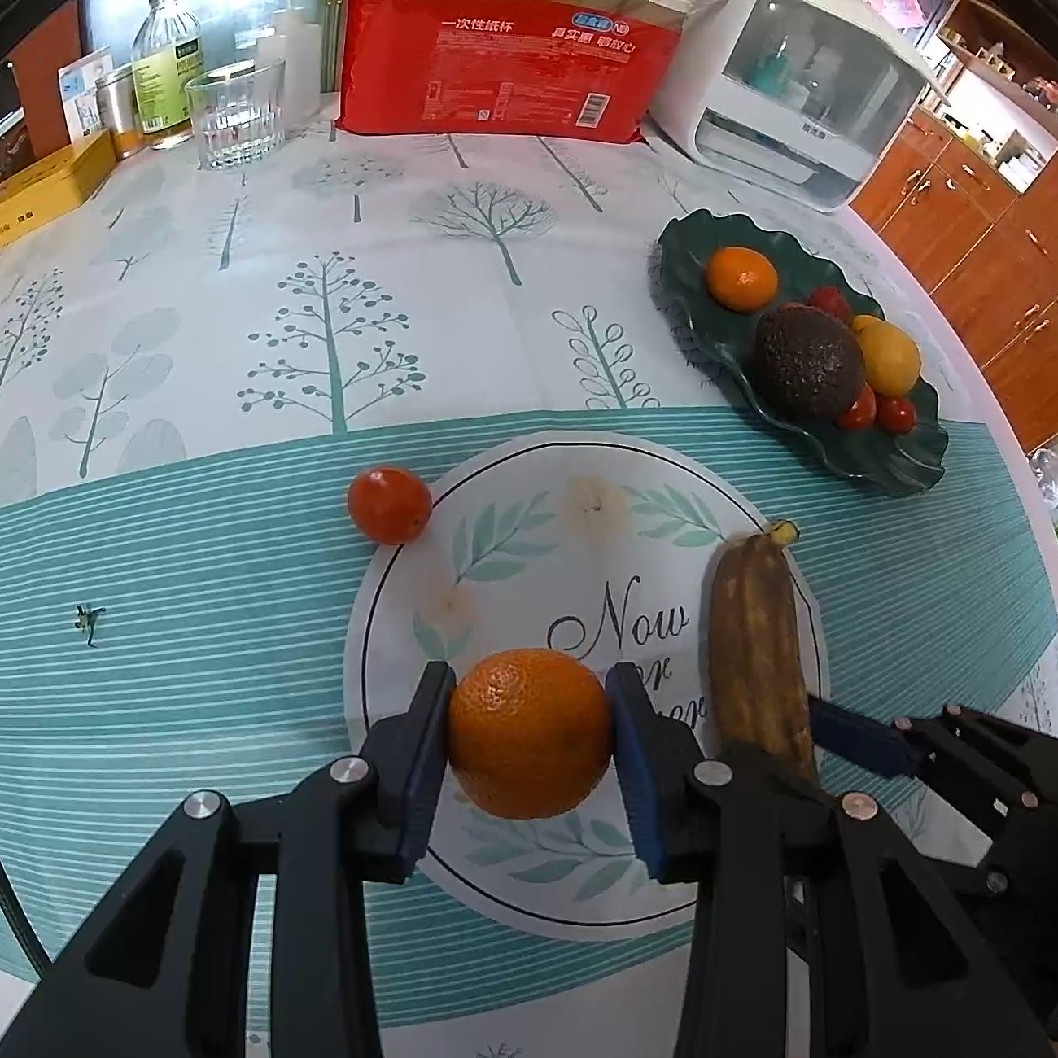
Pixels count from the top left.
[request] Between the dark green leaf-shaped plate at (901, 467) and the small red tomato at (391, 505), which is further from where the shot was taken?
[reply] dark green leaf-shaped plate
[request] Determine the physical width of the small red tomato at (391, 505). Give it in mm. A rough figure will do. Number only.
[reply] 29
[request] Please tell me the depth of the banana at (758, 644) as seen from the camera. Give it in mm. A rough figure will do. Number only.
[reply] 156
